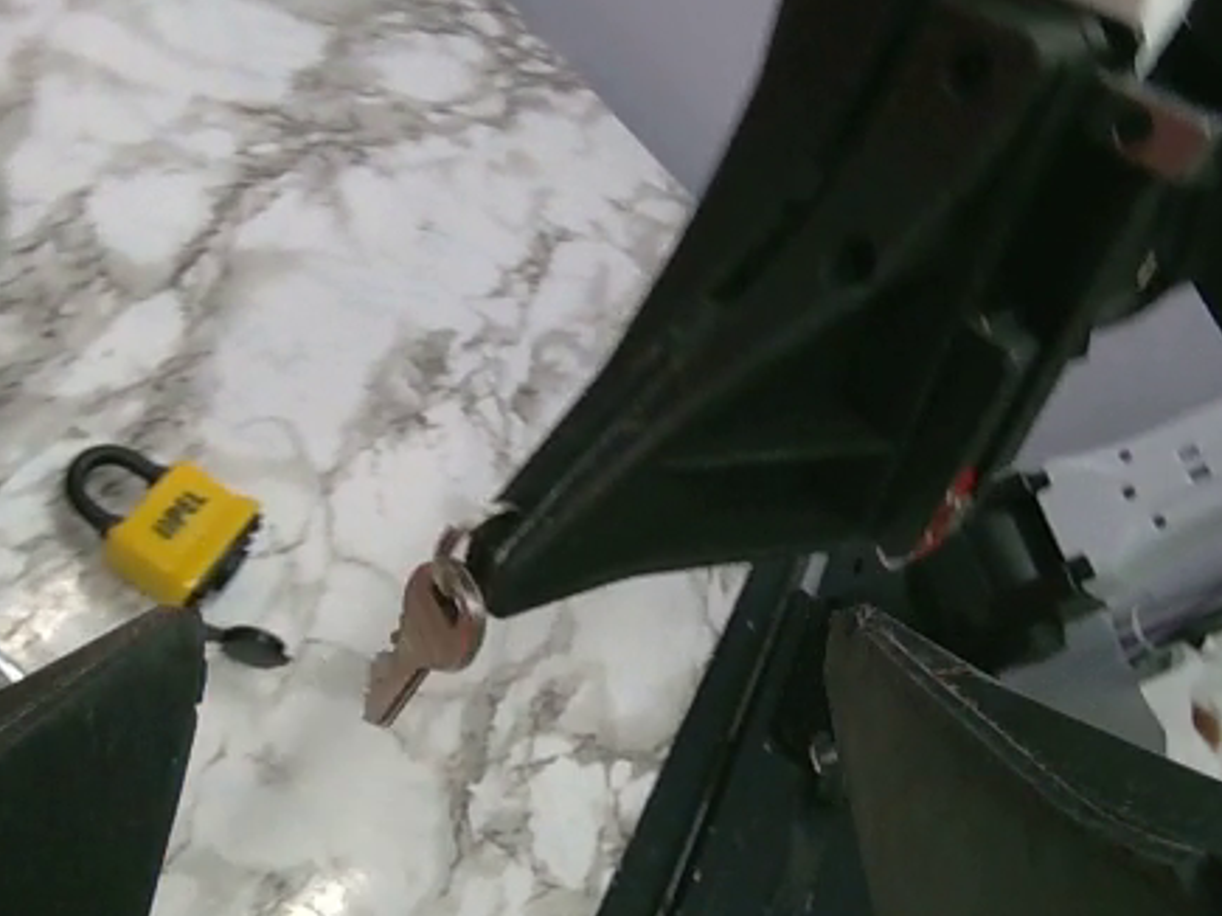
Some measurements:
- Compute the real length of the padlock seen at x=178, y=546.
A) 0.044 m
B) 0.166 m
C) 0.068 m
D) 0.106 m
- C) 0.068 m
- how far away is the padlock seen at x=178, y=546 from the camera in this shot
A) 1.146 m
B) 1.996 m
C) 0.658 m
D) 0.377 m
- D) 0.377 m
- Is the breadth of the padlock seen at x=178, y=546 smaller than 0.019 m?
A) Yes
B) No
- B) No
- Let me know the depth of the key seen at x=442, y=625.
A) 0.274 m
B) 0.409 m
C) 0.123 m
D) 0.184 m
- D) 0.184 m
